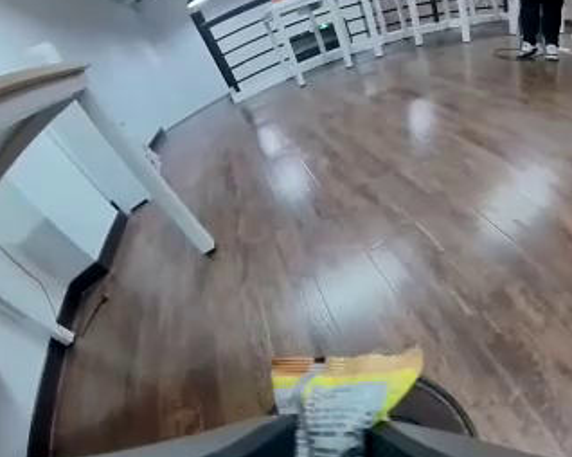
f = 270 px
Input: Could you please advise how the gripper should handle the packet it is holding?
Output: Hold it gently but securely so the thin packaging doesn't tear or slip.
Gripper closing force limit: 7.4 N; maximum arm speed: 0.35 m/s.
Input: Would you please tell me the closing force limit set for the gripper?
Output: 7.4 N
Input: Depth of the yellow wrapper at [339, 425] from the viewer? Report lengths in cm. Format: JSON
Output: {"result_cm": 8.1}
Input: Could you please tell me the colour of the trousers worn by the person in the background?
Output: Black
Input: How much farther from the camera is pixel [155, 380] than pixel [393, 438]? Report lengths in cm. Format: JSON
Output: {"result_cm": 66.1}
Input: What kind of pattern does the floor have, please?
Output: Wood-grain planks
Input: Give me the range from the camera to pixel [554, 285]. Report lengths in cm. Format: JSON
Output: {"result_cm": 40.1}
